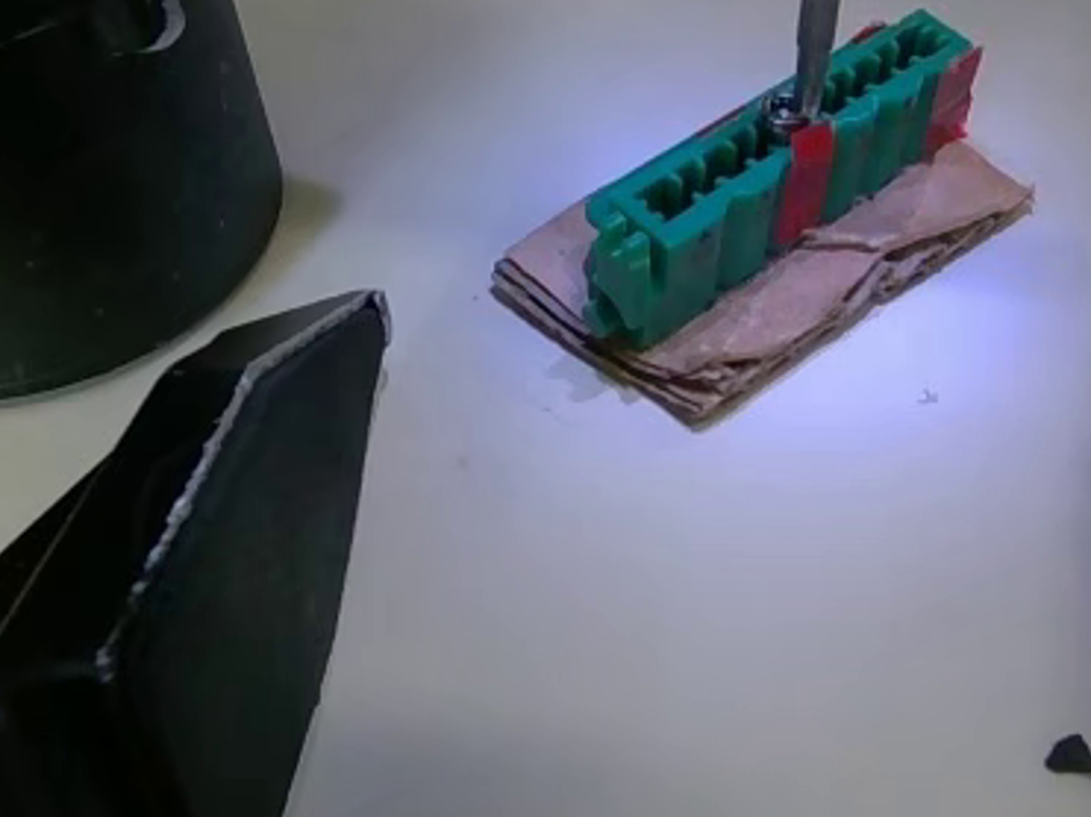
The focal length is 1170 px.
Question: Is the small green terminal block located at (727, 201) more than 0.03 meters in width? Answer yes or no.
Answer: No.

Question: How far away does the small green terminal block located at (727, 201) sit from the point where this was shot? (Unit: meters)
Answer: 0.103 meters.

